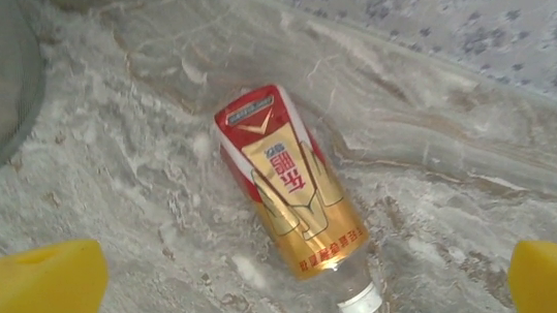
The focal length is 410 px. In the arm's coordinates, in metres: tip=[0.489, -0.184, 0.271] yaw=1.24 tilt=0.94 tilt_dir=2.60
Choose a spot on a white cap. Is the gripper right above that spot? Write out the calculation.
White cap: at (368, 301)
Where the gripper would land: (218, 297)
Error right in the picture ~ 0.101 m
Error up in the picture ~ -0.004 m
Picture right, in the arm's axes = (cos(yaw), sin(yaw)) = (cos(1.24), sin(1.24)) = (0.325, 0.946)
Picture up, in the arm's axes = (-sin(yaw), cos(yaw)) = (-0.946, 0.325)
Move = error right * picture right + error up * picture up = 0.101 * (0.325, 0.946) + (-0.004) * (-0.946, 0.325) = (0.037, 0.094) m
New position = tip + move = (0.489, -0.184) + (0.037, 0.094) = (0.526, -0.090) m
Distance to move = sqrt(0.037**2 + 0.094**2) = 0.101 m
Lined up (within 0.02 m)? 0.101 >= 0.02, so no
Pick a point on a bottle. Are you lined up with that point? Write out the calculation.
Bottle: at (273, 157)
Where the gripper would land: (218, 297)
Error right in the picture ~ 0.026 m
Error up in the picture ~ 0.091 m
Picture right, in the arm's axes = (cos(yaw), sin(yaw)) = (cos(1.24), sin(1.24)) = (0.325, 0.946)
Picture up, in the arm's axes = (-sin(yaw), cos(yaw)) = (-0.946, 0.325)
Move = error right * picture right + error up * picture up = 0.026 * (0.325, 0.946) + 0.091 * (-0.946, 0.325) = (-0.078, 0.054) m
New position = tip + move = (0.489, -0.184) + (-0.078, 0.054) = (0.411, -0.130) m
Distance to move = sqrt((-0.078)**2 + 0.054**2) = 0.095 m
Lined up (within 0.02 m)? 0.095 >= 0.02, so no
